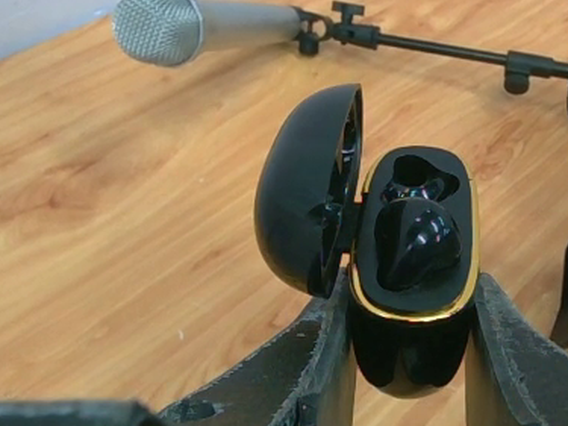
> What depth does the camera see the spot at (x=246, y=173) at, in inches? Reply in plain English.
The depth of the spot at (x=246, y=173) is 20 in.
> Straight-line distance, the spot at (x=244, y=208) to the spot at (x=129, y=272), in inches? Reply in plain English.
From the spot at (x=244, y=208) to the spot at (x=129, y=272) it is 4 in.
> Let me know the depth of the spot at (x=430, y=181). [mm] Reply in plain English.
The range from the camera to the spot at (x=430, y=181) is 130 mm.
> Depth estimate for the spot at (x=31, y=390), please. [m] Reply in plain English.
Relative to the camera, the spot at (x=31, y=390) sits at a depth of 0.42 m.
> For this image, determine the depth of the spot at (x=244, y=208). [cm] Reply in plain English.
The spot at (x=244, y=208) appears at a camera distance of 50 cm.
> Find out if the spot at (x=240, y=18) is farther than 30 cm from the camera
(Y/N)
Y
